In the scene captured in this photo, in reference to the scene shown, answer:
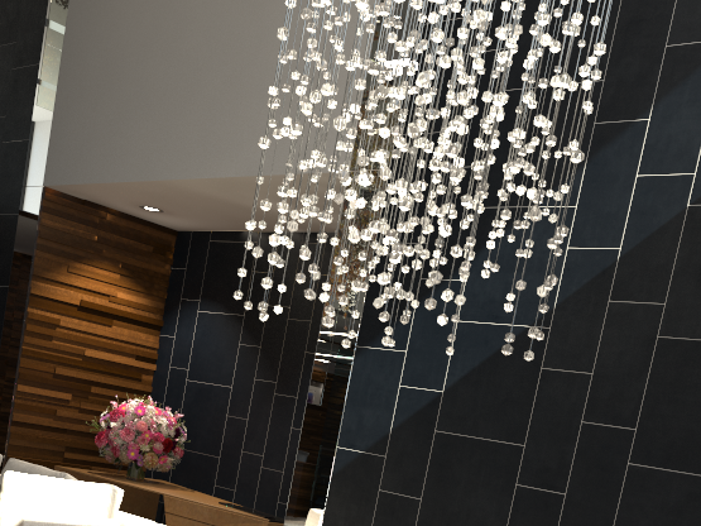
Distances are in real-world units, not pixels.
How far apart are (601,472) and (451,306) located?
125 centimetres

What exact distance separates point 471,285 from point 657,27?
1350mm

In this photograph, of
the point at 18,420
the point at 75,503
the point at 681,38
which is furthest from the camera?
the point at 18,420

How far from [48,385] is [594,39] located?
504cm

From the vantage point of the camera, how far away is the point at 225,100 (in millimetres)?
7400

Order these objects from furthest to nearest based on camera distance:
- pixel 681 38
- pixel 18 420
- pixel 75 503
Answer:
pixel 18 420 > pixel 75 503 > pixel 681 38

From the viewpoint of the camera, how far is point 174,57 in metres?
7.86

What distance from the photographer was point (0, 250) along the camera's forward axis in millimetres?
8992

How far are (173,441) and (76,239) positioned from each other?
5.91ft

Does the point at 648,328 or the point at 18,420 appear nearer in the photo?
the point at 648,328

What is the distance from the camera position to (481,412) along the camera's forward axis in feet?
18.0

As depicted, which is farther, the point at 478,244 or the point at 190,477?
the point at 190,477

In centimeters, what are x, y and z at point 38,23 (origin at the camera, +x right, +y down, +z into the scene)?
(-240, -176, 919)

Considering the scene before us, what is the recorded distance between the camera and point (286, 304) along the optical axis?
8.52m

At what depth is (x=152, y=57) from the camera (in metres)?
8.04

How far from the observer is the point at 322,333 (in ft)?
20.8

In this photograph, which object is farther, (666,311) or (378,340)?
(378,340)

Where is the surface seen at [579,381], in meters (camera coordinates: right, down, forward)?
(1.06, 0.53, 5.16)

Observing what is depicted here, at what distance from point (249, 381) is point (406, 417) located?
3.01m

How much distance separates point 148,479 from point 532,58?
5.34 metres

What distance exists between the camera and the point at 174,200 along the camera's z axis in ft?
27.2

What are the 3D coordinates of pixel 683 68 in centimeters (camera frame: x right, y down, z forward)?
(143, -78, 525)

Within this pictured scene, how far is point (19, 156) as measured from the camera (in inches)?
356
